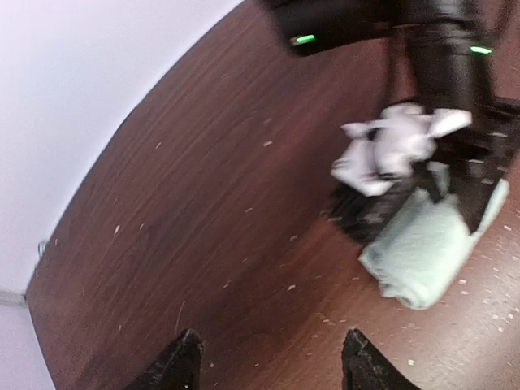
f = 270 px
**Tell me if the towel at 416,257 is further right than the fingers. Answer yes or no.**
Yes.

**How far in front of the tool tip does the towel at 416,257 sit along the approach axis, ignoring sideways offset (cm)? Round it.**
About 8 cm.

